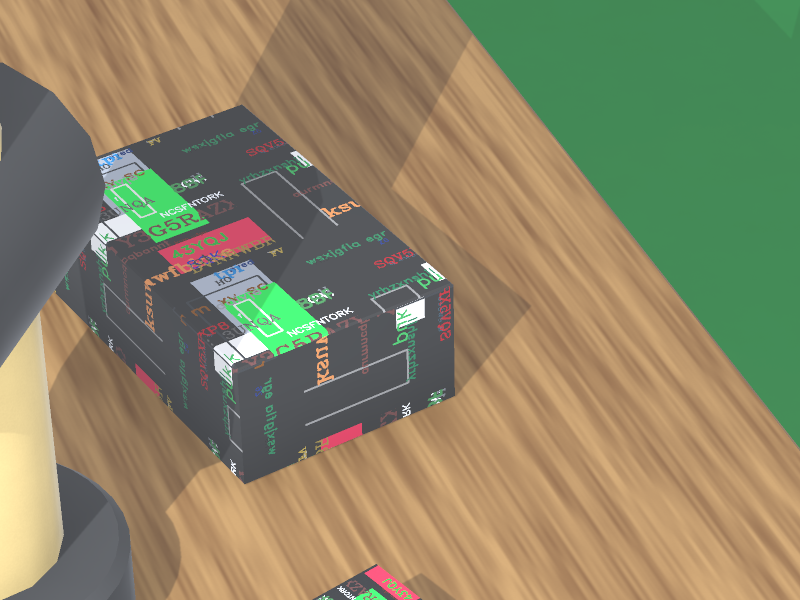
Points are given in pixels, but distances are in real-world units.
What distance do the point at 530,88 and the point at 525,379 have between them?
1.472 m

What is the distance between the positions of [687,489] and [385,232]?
0.161m

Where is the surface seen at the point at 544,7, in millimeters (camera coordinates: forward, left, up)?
(2846, -130, 264)

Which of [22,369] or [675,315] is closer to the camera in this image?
[22,369]

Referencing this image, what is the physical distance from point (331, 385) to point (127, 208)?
124 mm

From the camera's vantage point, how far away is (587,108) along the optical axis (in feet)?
8.884

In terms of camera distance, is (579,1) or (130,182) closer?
(130,182)

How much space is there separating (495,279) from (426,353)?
9.7 cm

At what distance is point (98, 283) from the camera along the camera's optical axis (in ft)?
4.226

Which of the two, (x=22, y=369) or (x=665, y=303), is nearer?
(x=22, y=369)

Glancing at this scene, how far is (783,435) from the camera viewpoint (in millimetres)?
1248

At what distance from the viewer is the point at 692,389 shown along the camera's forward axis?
127.3cm

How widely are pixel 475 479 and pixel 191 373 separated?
11.9 cm

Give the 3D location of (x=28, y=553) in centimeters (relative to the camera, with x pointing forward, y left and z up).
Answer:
(112.1, 13.2, -9.0)

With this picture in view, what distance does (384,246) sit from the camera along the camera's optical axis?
1260mm

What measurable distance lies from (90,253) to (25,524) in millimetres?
197

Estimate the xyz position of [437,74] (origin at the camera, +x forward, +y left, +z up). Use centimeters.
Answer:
(147.2, -1.7, 10.5)

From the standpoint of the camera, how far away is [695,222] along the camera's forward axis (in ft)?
8.415

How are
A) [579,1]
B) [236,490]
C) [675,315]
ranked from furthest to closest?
[579,1] → [675,315] → [236,490]

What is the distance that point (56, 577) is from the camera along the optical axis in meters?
1.134

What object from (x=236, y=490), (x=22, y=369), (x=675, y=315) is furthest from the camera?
(x=675, y=315)

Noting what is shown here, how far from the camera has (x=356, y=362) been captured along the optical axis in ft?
4.036

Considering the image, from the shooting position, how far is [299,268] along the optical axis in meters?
1.249
